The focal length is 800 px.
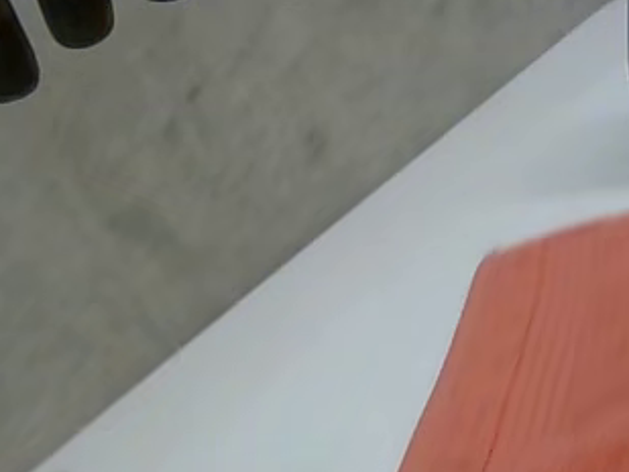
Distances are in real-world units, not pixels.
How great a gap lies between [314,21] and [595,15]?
0.364 meters

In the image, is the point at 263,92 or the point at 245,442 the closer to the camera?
the point at 245,442

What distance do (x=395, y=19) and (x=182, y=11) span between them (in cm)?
21.9

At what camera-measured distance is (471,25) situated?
83.0 centimetres

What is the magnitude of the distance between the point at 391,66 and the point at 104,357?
0.384 m

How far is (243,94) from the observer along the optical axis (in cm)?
70.0

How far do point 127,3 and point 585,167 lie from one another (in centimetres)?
37.8

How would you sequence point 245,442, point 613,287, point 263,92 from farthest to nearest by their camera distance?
1. point 263,92
2. point 245,442
3. point 613,287

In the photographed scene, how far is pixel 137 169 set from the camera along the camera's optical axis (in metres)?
0.652

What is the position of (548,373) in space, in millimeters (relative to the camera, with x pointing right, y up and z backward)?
(101, -59, -341)

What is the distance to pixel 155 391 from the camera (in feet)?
1.979

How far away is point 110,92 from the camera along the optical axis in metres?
0.642

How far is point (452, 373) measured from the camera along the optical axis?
0.383 meters

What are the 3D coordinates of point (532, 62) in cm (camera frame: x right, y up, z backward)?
(23.4, 18.7, -87.0)

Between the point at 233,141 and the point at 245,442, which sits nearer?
the point at 245,442

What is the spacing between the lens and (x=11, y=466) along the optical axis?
0.595m

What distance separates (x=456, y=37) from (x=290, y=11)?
191 mm

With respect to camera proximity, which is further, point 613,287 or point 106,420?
point 106,420

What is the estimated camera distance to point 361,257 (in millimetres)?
611

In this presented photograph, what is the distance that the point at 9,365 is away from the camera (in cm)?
59.7

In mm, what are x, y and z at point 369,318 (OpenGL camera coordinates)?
(34, -52, -499)

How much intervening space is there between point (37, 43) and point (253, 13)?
0.188m

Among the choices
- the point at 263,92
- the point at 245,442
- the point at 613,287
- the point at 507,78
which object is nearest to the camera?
the point at 613,287
